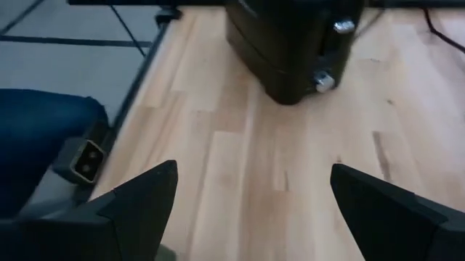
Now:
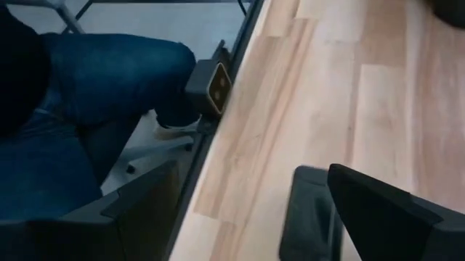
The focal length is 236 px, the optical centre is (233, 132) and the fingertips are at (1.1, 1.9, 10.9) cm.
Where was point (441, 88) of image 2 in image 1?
[264, 149]
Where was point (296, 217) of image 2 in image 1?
out of view
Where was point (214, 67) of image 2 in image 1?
[82, 144]
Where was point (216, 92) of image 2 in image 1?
[84, 165]
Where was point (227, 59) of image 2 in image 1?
[107, 127]
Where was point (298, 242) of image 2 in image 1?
out of view
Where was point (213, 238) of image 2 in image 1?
out of view
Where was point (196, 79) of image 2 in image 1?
[64, 156]
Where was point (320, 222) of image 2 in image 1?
out of view
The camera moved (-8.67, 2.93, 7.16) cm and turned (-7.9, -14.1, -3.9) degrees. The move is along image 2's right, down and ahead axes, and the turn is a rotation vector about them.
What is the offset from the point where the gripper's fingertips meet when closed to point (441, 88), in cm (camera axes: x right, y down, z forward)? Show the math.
In image 1: (264, 149)
Lens distortion: small
Without the rotation = (264, 149) rotated by (7.9, 14.1, 3.9) degrees = (326, 121)
Disparity in x = 326 - 441 = -115 px
Pixels from centre = 326 - 233 = 93 px
Depth = (focal length * move right - pixels from centre * move ahead) / disparity = (236 * (-8.67) - 93 * 7.16) / (-115) = (-2046.12 - 665.88) / (-115) = -2712 / (-115) = 23.6 cm
Right of the camera ≈ 21.0 cm
Down from the camera ≈ -4.5 cm
Offset = (right, down, depth) - fingertips = (21.0, -4.5, 23.6) - (1.1, 1.9, 10.9) = (19.9, -6.4, 12.7) cm
Would the fingertips close on that exact spot? no
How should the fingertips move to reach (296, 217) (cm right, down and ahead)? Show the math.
In image 1: out of view, so can't triangulate
Depth by eye ≈ 13.0 cm
Right of the camera = (x - centre x) * depth / focal length = (296 - 233) * 13.0 / 236 = 3.5 cm
Down from the camera = (y - centre y) * depth / focal length = (217 - 132) * 13.0 / 236 = 4.7 cm
Offset = (right, down, depth) - fingertips = (3.5, 4.7, 13.0) - (1.1, 1.9, 10.9) = (2.4, 2.8, 2.1) cm
Would the fingertips close on that exact spot? no
